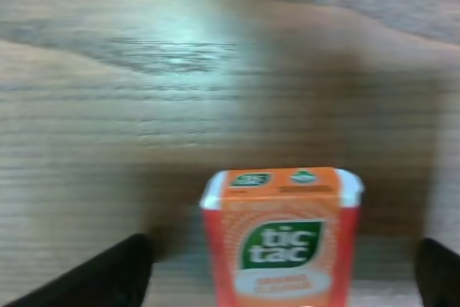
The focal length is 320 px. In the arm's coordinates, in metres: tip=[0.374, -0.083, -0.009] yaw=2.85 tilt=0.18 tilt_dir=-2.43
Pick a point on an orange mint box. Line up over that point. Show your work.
Orange mint box: pixel (282, 241)
Spot straight below the gripper: (277, 256)
Error right in the picture ≈ 0.002 m
Error up in the picture ≈ 0.014 m
Picture right, in the arm's axes = (cos(yaw), sin(yaw)) = (cos(2.85), sin(2.85)) = (-0.958, 0.287)
Picture up, in the arm's axes = (-sin(yaw), cos(yaw)) = (-0.287, -0.958)
Move = error right × picture right + error up × picture up = 0.002 × (-0.958, 0.287) + 0.014 × (-0.287, -0.958) = (-0.006, -0.013) m
Target = tip + move = (0.374, -0.083) + (-0.006, -0.013) = (0.368, -0.096) m
Length of the move = √((-0.006)² + (-0.013)²) = 0.014 m
Lined up already (within 0.02 m)? 0.014 < 0.02, so yes
